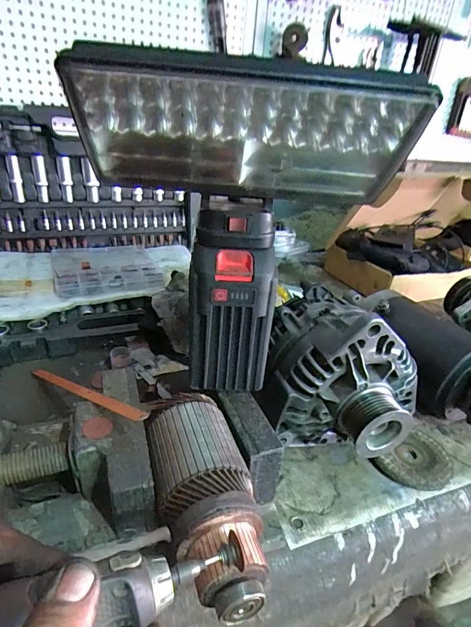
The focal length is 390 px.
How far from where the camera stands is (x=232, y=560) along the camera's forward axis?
233 millimetres

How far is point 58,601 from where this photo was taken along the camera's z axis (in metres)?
0.174

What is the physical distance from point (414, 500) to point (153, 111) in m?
0.435

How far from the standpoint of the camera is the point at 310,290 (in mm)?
477

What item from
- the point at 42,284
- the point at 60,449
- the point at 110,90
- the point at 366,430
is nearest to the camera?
the point at 110,90

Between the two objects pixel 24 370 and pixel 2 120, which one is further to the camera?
pixel 2 120

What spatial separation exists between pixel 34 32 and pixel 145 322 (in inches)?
19.35

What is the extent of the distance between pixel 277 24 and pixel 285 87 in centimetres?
69.9

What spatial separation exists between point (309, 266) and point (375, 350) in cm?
63.6

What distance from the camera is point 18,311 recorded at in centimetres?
54.6

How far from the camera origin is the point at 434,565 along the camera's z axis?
0.444 m

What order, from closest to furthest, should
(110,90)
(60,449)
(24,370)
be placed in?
(110,90) < (60,449) < (24,370)

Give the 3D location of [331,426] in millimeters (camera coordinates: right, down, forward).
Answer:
(100, 118, 411)

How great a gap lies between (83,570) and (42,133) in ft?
2.306

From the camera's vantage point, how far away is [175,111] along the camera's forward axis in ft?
0.813

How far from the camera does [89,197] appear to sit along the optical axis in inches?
29.81

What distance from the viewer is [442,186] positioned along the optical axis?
0.901 m

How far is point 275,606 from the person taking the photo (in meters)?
0.352

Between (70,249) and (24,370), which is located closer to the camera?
(24,370)

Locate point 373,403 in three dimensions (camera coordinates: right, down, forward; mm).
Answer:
(136, 89, 387)

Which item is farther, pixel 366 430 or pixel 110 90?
pixel 366 430

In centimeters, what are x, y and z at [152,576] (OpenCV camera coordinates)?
(-4.4, 14.0, 20.8)

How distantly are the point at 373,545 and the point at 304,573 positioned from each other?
0.078 m
